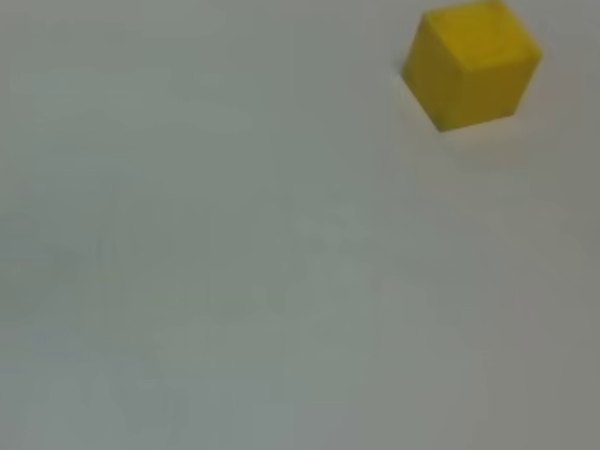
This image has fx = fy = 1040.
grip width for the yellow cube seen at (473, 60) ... 2.4 in.
